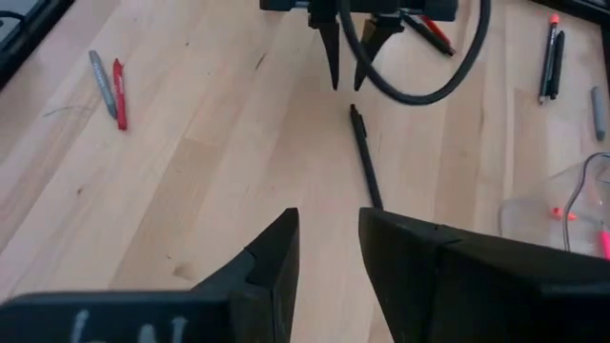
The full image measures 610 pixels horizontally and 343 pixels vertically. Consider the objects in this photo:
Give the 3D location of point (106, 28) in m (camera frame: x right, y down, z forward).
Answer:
(-0.231, -0.166, 0.362)

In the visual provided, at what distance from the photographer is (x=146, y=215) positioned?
0.30 meters

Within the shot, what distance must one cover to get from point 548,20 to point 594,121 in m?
0.18

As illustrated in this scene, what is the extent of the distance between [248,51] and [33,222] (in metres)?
0.28

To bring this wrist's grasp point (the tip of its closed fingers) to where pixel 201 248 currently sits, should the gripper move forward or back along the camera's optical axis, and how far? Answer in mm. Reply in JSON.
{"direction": "forward", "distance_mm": 184}

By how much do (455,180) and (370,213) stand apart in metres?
0.30

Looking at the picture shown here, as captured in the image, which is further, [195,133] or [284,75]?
[284,75]

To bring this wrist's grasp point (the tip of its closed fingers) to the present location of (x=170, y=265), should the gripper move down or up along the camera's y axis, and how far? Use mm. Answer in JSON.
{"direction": "down", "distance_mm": 68}

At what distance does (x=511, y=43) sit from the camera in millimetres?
457

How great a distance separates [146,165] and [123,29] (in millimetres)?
177

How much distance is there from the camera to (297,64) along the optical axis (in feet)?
1.26

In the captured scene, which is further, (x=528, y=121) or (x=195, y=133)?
(x=528, y=121)

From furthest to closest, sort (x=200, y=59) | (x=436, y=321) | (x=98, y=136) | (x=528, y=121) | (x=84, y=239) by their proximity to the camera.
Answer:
(x=528, y=121) > (x=200, y=59) > (x=98, y=136) > (x=84, y=239) > (x=436, y=321)

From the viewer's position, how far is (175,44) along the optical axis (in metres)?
0.37

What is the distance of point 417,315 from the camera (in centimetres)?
7.0

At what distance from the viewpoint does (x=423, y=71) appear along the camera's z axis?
16.17 inches

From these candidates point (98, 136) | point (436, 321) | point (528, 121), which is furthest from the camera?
point (528, 121)

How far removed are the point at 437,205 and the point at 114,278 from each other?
12.85 inches

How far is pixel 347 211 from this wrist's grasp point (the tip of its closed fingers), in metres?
0.22

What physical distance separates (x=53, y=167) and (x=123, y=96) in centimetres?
9.6

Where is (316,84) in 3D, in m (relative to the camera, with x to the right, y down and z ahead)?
(0.015, -0.104, 0.378)

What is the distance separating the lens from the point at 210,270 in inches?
11.34

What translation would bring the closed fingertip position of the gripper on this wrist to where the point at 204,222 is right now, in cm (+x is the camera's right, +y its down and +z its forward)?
(-10.7, 3.1, 19.3)

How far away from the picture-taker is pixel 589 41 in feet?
1.59

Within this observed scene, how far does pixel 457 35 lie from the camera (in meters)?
0.44

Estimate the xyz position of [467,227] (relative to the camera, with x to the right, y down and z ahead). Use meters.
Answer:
(0.178, 0.062, 0.342)

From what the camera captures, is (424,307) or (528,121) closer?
(424,307)
